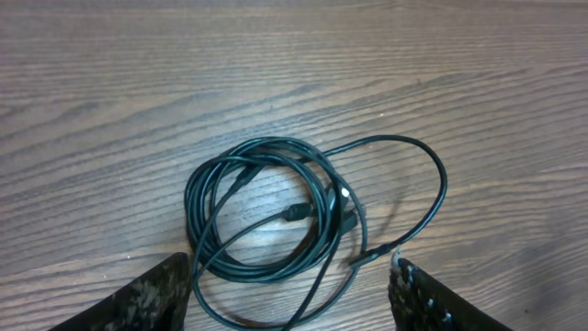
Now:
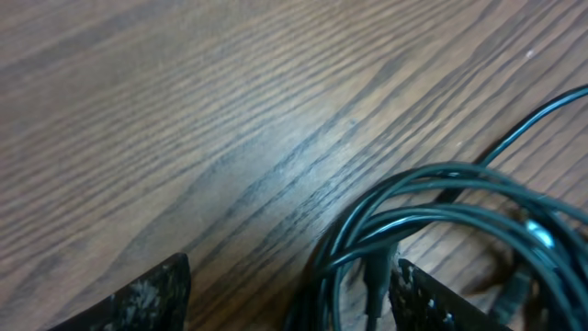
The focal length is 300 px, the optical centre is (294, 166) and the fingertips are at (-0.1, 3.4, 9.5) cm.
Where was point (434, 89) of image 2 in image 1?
[321, 109]
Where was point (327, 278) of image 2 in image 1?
[222, 163]
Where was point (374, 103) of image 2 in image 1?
[287, 102]
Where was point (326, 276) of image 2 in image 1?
[222, 162]
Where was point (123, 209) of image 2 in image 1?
[138, 96]
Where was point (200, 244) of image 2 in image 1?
[168, 129]
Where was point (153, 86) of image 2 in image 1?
[178, 44]
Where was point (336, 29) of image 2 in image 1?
[287, 58]
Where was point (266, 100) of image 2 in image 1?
[233, 76]
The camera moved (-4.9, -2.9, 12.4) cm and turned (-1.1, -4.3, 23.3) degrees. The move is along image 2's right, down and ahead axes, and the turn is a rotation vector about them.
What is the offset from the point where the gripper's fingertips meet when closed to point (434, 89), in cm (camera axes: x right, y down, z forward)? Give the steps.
Same point in image 1: (321, 109)
Lens distortion: small
Corrected for the turn = (321, 109) rotated by (1.1, 4.3, -23.3) degrees = (317, 92)
Disparity in x = 317 - 434 = -117 px
Pixels from centre = 317 - 294 = 23 px
Depth = (focal length · move right - pixels from centre · move ahead) / disparity = (300 · (-4.9) - 23 · 12.4) / (-117) = (-1470 - 285.2) / (-117) = -1755.2 / (-117) = 15.0 cm
Right of the camera = (x - centre x) · depth / focal length = (434 - 294) · 15.0 / 300 = 7.0 cm
Down from the camera = (y - centre y) · depth / focal length = (89 - 166) · 15.0 / 300 = -3.9 cm
Offset = (right, down, depth) - fingertips = (7.0, -3.9, 15.0) - (-0.1, 3.4, 9.5) = (7.1, -7.3, 5.5) cm
Between the fingers? no
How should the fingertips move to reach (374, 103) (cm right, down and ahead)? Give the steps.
Same point in image 1: (287, 102)
Lens distortion: small
Corrected for the turn = (287, 102) rotated by (1.1, 4.3, -23.3) degrees = (283, 100)
Disparity in x = 283 - 374 = -91 px
Pixels from centre = 283 - 294 = -11 px
Depth = (focal length · move right - pixels from centre · move ahead) / disparity = (300 · (-4.9) - (-11) · 12.4) / (-91) = (-1470 - (-136.4)) / (-91) = -1333.6 / (-91) = 14.7 cm
Right of the camera = (x - centre x) · depth / focal length = (374 - 294) · 14.7 / 300 = 3.9 cm
Down from the camera = (y - centre y) · depth / focal length = (103 - 166) · 14.7 / 300 = -3.1 cm
Offset = (right, down, depth) - fingertips = (3.9, -3.1, 14.7) - (-0.1, 3.4, 9.5) = (4.0, -6.5, 5.2) cm
Between the fingers? no
